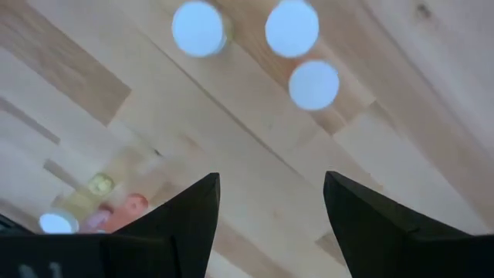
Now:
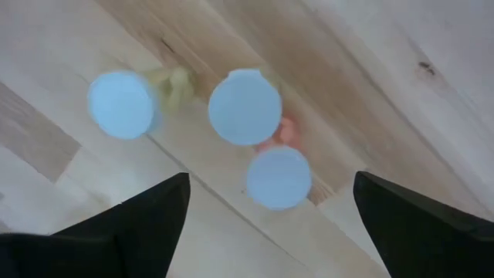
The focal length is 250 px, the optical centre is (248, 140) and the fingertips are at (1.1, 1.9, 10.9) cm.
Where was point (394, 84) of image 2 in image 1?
[397, 25]
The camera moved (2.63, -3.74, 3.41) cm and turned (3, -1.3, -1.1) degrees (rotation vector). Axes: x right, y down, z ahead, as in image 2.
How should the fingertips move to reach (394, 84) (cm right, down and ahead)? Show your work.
Match in image 1: (397, 25)
Lens distortion: small
Without the rotation = (397, 25) rotated by (-3, 1.3, 1.1) degrees = (403, 42)
Shift in y = 42 - 84 = -42 px
Pixels from centre = 42 - 140 = -98 px
Depth = (focal length * move down - pixels from centre * move ahead) / shift = (250 * (-3.74) - (-98) * 3.41) / (-42) = (-935 - (-334.18)) / (-42) = -600.82 / (-42) = 14.3 cm
Right of the camera = (x - centre x) * depth / focal length = (394 - 248) * 14.3 / 250 = 8.4 cm
Down from the camera = (y - centre y) * depth / focal length = (84 - 140) * 14.3 / 250 = -3.2 cm
Offset = (right, down, depth) - fingertips = (8.4, -3.2, 14.3) - (1.1, 1.9, 10.9) = (7.3, -5.1, 3.4) cm
Between the fingers? no
